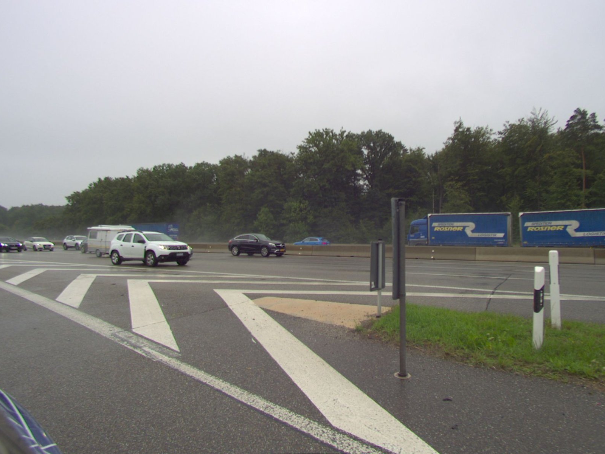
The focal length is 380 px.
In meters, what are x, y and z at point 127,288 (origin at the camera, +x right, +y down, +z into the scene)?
(-4.35, 1.48, 9.57)

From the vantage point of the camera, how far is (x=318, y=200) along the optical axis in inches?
3132

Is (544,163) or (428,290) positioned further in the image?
(544,163)

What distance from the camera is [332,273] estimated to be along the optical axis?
46.1 ft

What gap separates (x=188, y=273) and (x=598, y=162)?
89.2 meters

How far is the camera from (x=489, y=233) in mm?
35978

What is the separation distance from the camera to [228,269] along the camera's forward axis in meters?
15.6

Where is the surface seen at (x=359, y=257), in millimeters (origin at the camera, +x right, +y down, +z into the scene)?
(4149, 2154, 27224)

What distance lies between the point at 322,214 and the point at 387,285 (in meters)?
68.2

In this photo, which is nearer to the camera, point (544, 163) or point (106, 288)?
point (106, 288)

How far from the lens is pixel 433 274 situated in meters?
13.3

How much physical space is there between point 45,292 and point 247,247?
19.3m

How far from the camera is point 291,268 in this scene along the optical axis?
16.9 metres

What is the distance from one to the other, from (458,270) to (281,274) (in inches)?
301

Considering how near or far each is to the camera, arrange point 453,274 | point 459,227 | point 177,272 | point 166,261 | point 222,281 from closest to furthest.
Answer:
1. point 222,281
2. point 453,274
3. point 177,272
4. point 166,261
5. point 459,227

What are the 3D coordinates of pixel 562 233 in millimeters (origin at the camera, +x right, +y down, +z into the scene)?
(23240, 606, 32801)

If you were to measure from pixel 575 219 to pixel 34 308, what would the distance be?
38412 millimetres

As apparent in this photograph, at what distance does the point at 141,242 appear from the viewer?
1772cm

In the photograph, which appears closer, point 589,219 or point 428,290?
point 428,290

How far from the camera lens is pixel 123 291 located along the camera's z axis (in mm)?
9124

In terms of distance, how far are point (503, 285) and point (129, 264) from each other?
49.5 feet

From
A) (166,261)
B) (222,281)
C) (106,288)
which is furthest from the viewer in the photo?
(166,261)

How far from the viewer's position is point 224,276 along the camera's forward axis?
1281 cm
